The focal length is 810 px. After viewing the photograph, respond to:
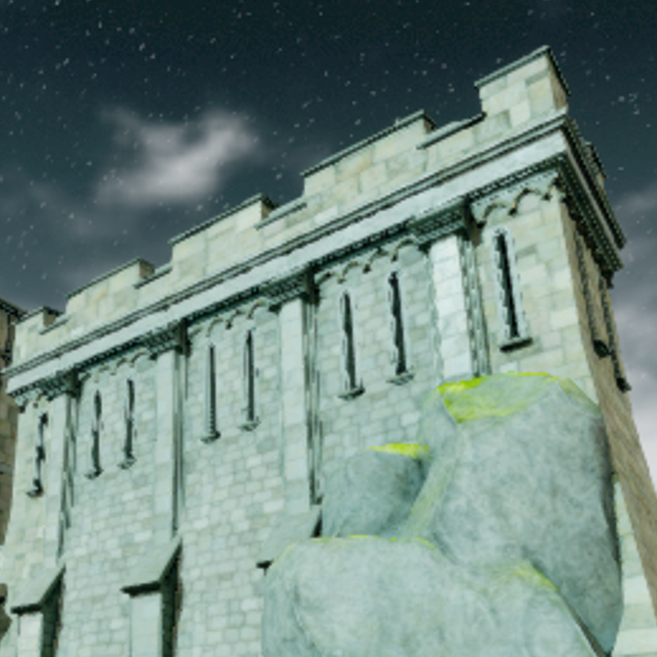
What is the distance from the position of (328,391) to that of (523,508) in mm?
4970

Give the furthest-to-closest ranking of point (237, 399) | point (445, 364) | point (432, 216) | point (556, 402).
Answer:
point (237, 399)
point (432, 216)
point (445, 364)
point (556, 402)

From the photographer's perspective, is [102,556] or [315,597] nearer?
[315,597]

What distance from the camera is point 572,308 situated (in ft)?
46.7

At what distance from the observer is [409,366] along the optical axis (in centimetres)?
1516

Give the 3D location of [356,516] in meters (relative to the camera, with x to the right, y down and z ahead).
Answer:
(0.45, 2.98, 12.93)

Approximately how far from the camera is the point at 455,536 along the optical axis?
457 inches

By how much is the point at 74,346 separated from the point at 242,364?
5.20 metres

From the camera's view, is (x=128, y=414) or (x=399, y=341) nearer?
(x=399, y=341)

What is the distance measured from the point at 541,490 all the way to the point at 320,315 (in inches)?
244

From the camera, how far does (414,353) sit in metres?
15.2

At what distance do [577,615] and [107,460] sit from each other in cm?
1092

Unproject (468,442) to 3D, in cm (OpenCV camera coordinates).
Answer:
(197, 173, 1247)

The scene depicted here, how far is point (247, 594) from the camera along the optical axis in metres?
14.3

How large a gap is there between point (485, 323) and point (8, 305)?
18.3 metres

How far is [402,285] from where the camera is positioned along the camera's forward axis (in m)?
16.0

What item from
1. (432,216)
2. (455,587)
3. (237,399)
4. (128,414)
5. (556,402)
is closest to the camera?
(455,587)

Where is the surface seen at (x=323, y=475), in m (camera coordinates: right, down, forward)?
(-0.09, 2.69, 14.88)

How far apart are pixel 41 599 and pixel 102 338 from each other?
6.58 metres

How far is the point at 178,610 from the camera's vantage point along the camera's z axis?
585 inches

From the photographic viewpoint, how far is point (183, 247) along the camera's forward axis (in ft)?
63.6

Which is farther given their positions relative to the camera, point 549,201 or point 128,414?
point 128,414

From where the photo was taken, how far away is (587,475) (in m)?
12.1
